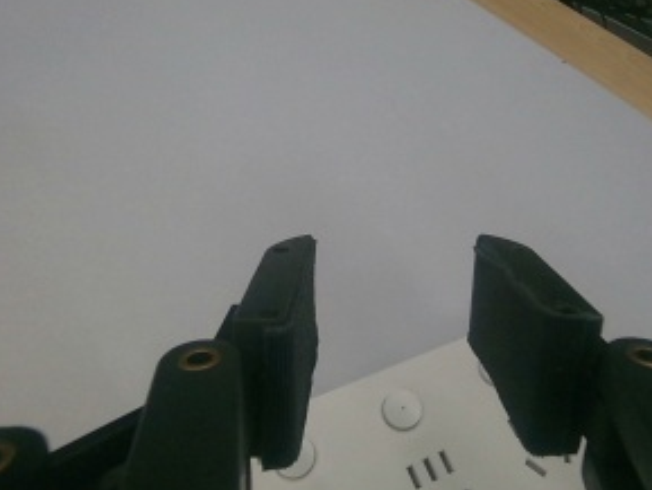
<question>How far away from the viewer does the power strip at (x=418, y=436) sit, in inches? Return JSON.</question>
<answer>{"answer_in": 6.9}</answer>
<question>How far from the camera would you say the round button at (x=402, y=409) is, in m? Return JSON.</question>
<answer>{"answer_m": 0.179}</answer>
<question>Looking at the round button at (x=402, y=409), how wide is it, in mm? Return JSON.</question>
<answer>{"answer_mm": 15}</answer>
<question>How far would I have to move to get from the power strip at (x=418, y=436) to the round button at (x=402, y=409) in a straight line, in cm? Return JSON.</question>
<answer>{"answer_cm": 1.1}</answer>
